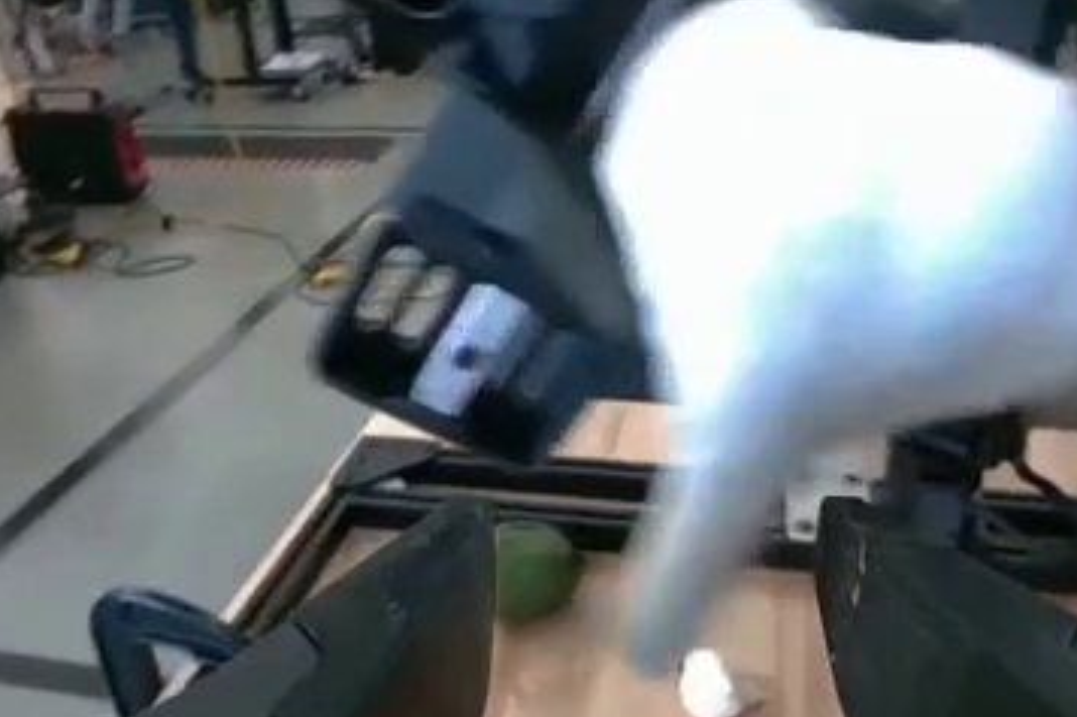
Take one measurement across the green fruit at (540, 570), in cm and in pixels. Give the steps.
Real size ≈ 5.2 cm
Endpoints: (540, 524), (540, 618)
Apparent size = 618 - 524 = 94 px
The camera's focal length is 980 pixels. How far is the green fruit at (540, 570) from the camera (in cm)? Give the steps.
Depth = focal length · real size / apparent size = 980 · 5.2 / 94 = 54.2 cm
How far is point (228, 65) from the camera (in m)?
5.380
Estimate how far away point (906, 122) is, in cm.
9.4
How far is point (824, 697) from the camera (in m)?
0.500
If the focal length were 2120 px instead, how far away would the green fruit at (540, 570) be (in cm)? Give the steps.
Depth = focal length · real size / apparent size = 2120 · 5.2 / 94 = 117.3 cm
